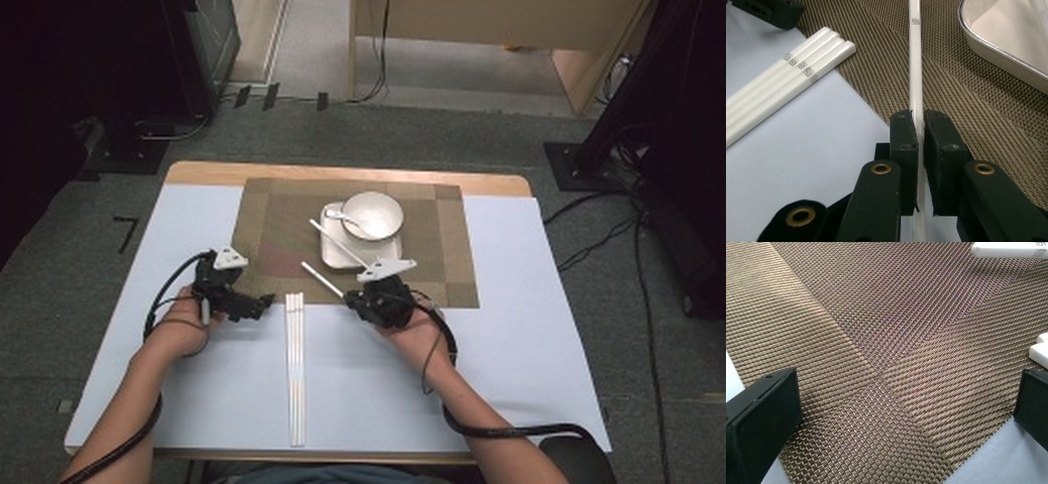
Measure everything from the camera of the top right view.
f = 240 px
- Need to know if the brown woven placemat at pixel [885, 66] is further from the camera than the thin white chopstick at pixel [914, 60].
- yes
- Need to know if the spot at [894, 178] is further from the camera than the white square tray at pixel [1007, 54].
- no
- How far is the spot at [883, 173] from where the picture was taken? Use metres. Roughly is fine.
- 0.07 metres
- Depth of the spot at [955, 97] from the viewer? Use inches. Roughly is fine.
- 5 inches
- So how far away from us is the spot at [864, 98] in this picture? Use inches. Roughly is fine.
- 6 inches
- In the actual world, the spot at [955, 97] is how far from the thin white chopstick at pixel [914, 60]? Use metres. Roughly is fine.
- 0.03 metres
